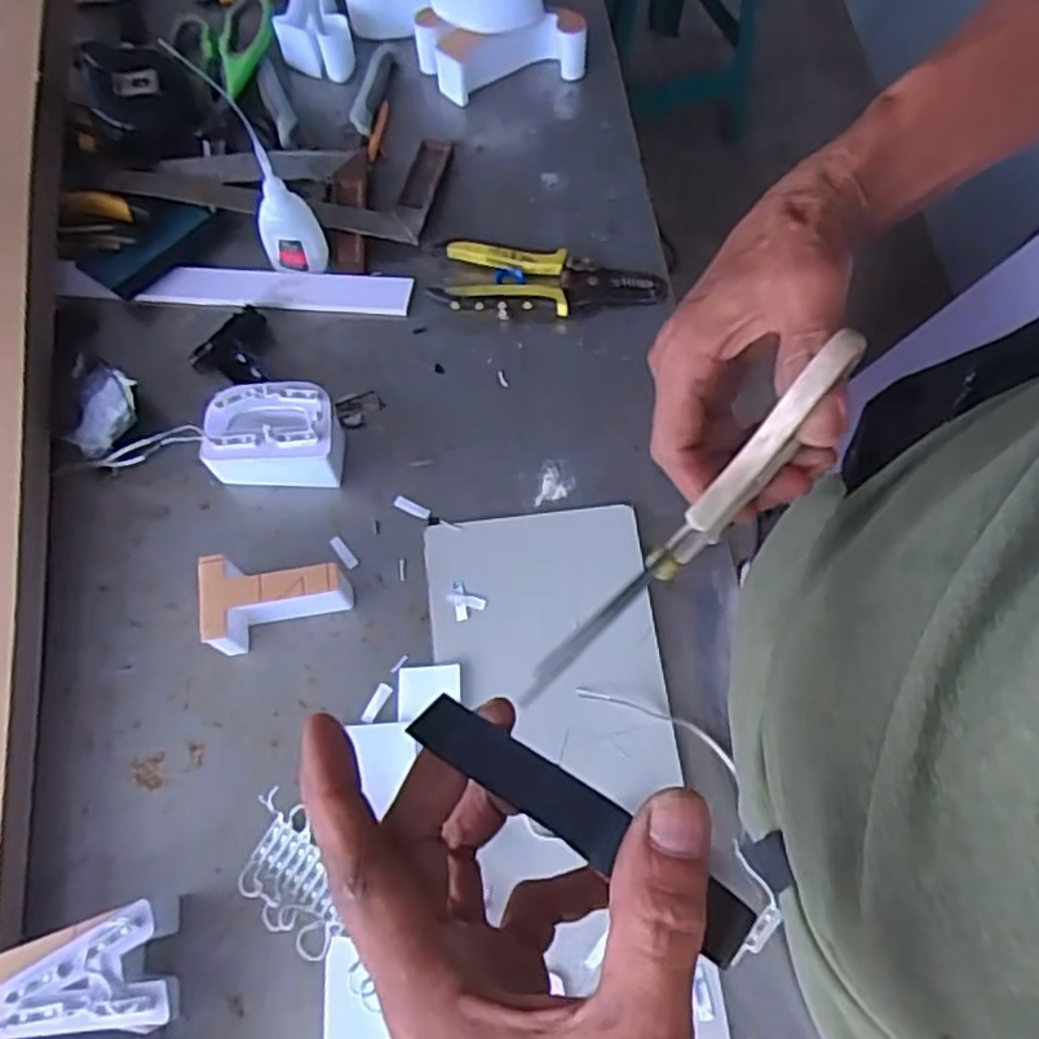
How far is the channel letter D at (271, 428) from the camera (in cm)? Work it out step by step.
Edges: (201, 434), (344, 434)
Physical size across the view ≈ 9.6 cm
Size in the image = 344 - 201 = 143 px
Focal length ≈ 810 px
Distance = focal length × physical size / size in the image = 810 × 9.6 / 143 = 54.4 cm
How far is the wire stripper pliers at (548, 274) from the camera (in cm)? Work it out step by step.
Edges: (449, 261), (666, 281)
Physical size across the view ≈ 16.2 cm
Size in the image = √((666 - 449)² + (281 - 261)²) = 218 px
Distance = focal length × physical size / size in the image = 810 × 16.2 / 218 = 60.2 cm
